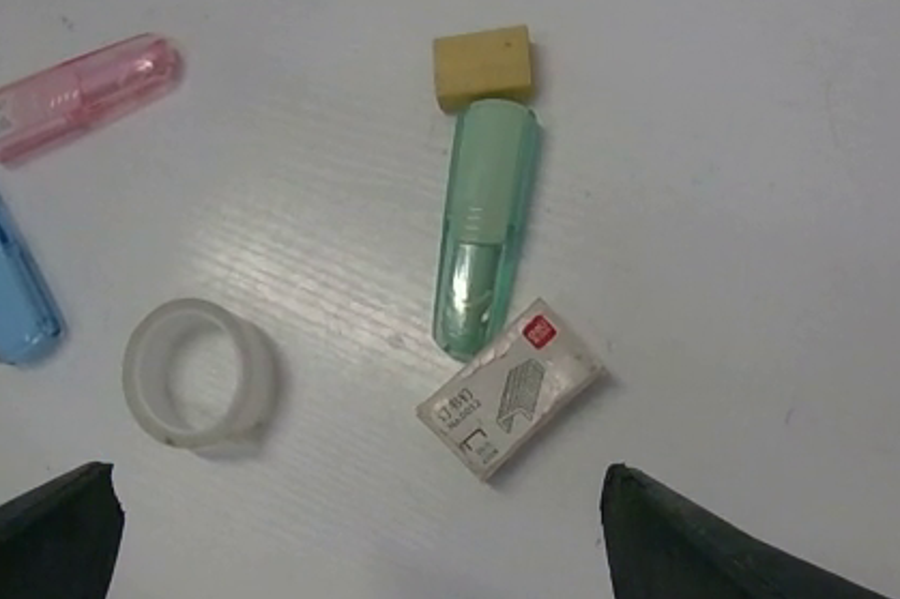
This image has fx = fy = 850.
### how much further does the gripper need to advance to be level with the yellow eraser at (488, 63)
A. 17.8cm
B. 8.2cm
A

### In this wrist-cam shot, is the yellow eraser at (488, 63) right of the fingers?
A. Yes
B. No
A

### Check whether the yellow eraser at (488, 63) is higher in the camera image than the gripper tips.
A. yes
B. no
A

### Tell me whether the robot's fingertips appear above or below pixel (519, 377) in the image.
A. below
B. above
A

